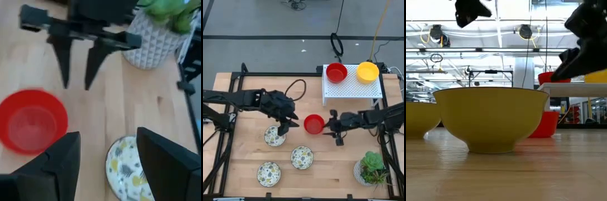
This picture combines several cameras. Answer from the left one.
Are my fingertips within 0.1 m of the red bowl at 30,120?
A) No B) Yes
A)
